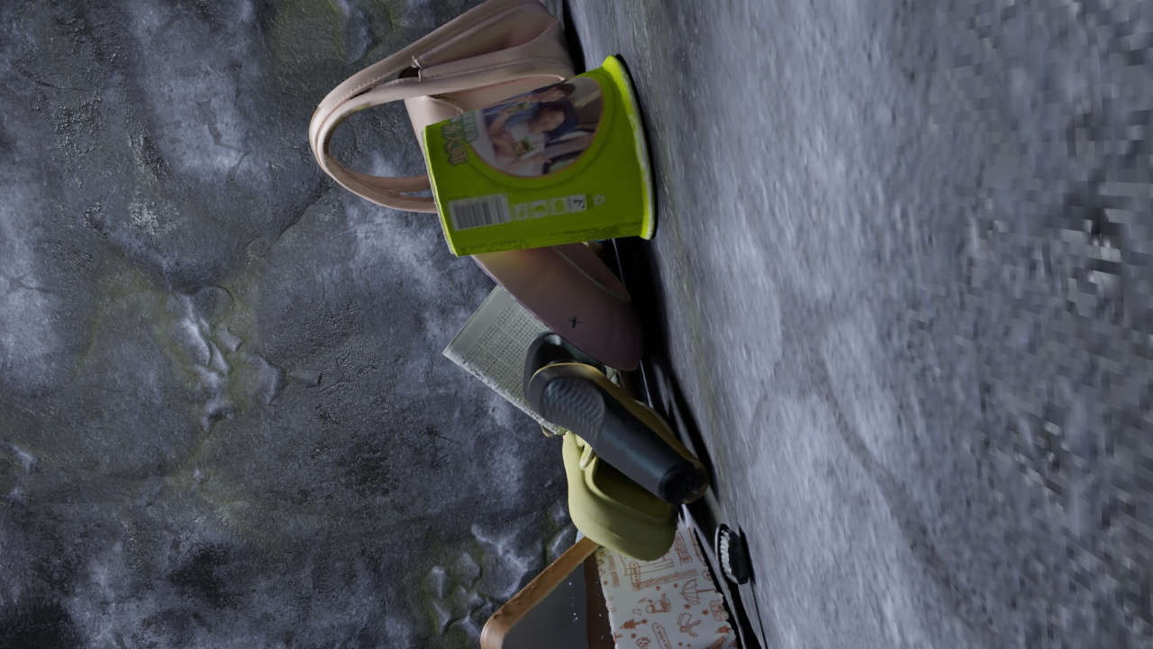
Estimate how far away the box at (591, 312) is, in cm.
74.6
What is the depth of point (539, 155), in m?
0.445
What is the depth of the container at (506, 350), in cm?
66.7
